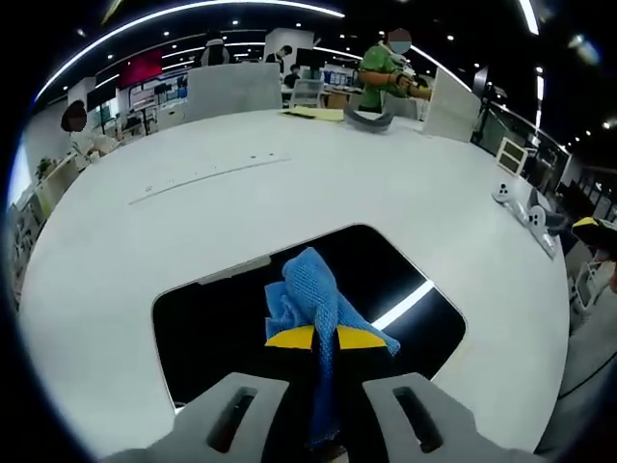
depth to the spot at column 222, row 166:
30.7 cm
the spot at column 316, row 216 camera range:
22.8 cm
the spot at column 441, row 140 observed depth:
76.6 cm
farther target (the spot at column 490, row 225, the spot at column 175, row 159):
the spot at column 175, row 159
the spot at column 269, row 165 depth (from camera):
31.6 cm
